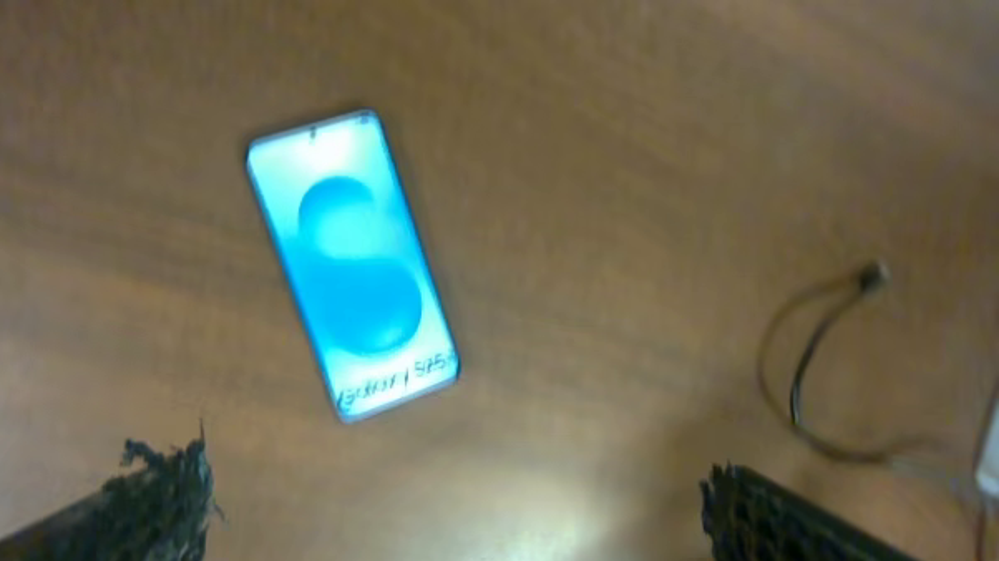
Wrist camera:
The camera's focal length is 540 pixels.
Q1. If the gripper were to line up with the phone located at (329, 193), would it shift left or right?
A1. Hmm, left.

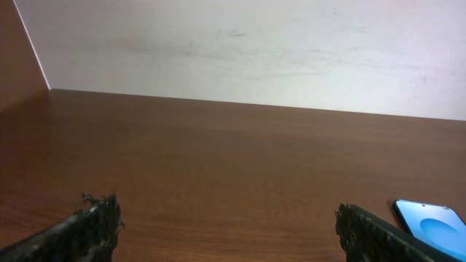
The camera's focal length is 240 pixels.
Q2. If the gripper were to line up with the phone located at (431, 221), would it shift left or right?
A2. Hmm, right.

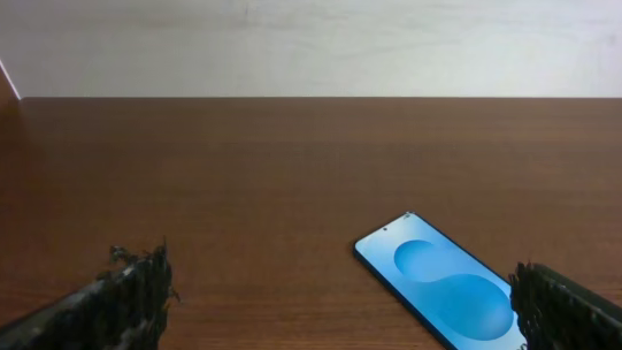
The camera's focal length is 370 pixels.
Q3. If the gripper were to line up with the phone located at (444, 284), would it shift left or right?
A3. Hmm, right.

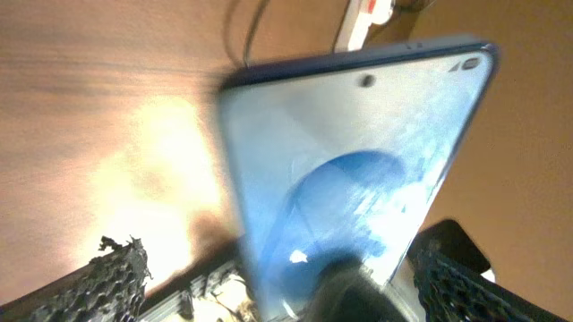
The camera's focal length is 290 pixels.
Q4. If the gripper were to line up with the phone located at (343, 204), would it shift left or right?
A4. Hmm, right.

